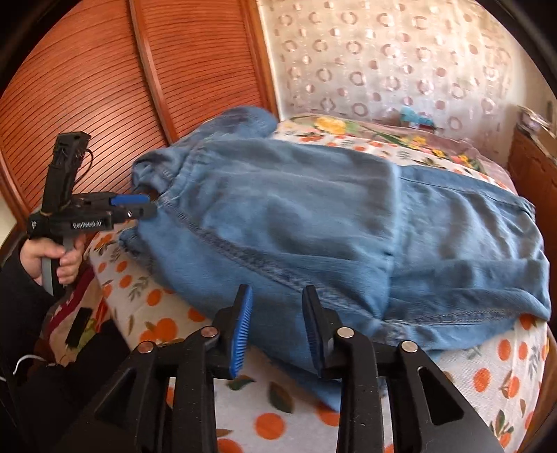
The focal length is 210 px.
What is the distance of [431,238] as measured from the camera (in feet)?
0.549

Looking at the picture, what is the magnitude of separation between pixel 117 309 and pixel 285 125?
1.226 metres

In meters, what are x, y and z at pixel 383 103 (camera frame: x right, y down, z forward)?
(0.897, -1.158, 1.439)

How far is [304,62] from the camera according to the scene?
4.866 feet

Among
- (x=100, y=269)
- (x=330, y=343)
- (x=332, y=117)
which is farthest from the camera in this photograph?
(x=332, y=117)

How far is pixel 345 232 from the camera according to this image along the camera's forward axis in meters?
0.156

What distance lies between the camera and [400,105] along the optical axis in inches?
53.66

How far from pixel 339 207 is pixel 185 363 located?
0.161m

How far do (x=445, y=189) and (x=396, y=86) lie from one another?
1.762m

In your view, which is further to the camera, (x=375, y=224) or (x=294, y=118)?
(x=294, y=118)

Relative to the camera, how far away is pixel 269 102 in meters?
1.183

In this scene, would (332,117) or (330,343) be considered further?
(332,117)

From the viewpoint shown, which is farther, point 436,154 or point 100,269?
point 436,154

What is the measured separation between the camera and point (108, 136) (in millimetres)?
531

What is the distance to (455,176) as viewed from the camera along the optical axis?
0.718ft

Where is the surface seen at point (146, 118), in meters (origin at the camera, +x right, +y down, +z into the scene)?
(-0.523, -0.471, 0.636)

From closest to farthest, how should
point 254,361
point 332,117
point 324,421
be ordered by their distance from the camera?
point 324,421 → point 254,361 → point 332,117

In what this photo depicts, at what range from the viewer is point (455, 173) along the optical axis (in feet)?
0.723

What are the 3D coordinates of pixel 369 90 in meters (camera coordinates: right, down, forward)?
(0.775, -1.272, 1.417)

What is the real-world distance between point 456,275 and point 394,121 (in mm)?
1926

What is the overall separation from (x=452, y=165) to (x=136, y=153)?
95.3cm

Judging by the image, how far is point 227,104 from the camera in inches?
36.10

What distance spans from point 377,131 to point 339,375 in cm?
127.2
